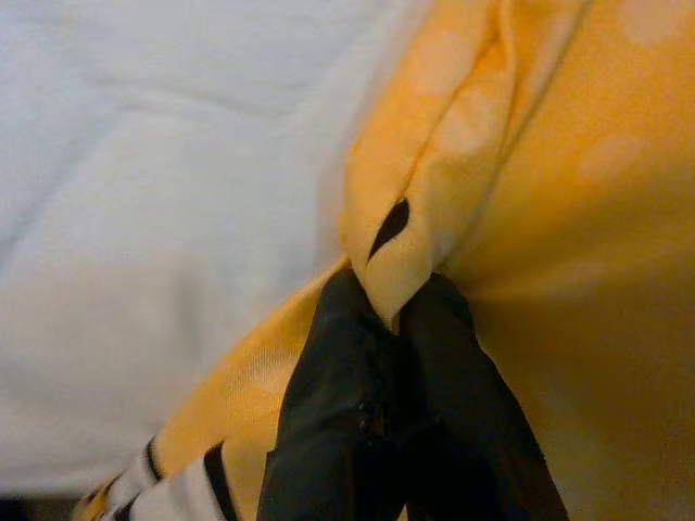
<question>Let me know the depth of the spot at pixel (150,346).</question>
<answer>0.114 m</answer>
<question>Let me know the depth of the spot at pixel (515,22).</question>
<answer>0.071 m</answer>
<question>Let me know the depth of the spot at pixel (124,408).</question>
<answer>0.125 m</answer>
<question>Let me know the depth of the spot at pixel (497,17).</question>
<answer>0.072 m</answer>
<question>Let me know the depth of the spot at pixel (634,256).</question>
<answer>0.077 m</answer>
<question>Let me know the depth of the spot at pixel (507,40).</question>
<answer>0.071 m</answer>
